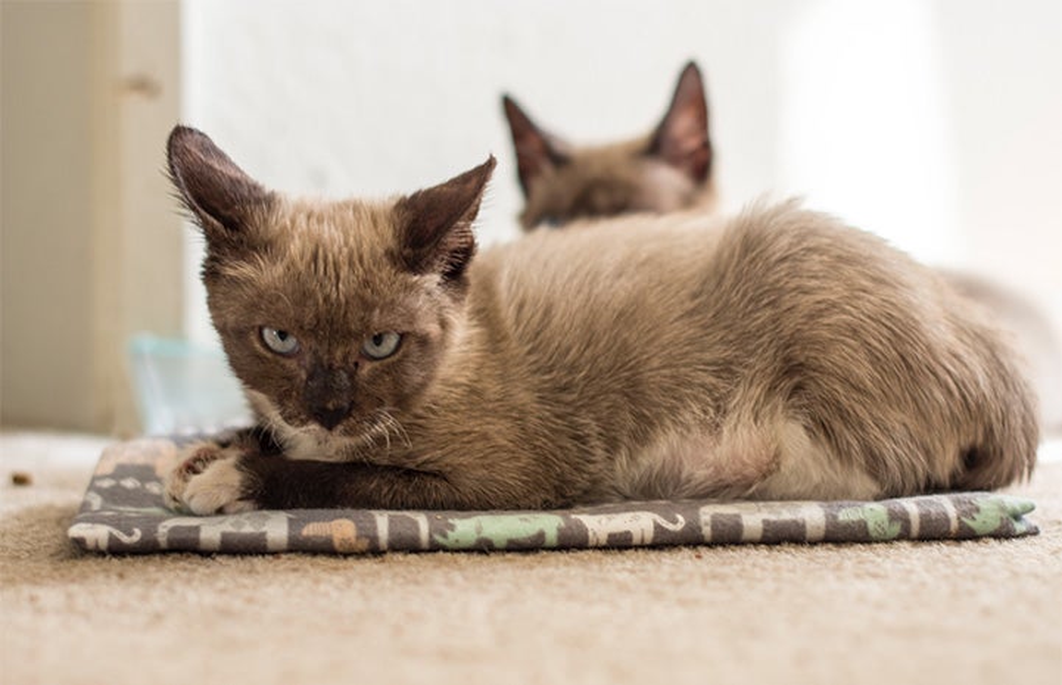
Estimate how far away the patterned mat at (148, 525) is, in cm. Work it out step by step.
Edge pixels: (84, 501), (1031, 501)
Actual size ≈ 31.1 cm
Apparent size = 1031 - 84 = 947 px
Focal length ≈ 1960 px
Depth = focal length * actual size / apparent size = 1960 * 31.1 / 947 = 64.4 cm
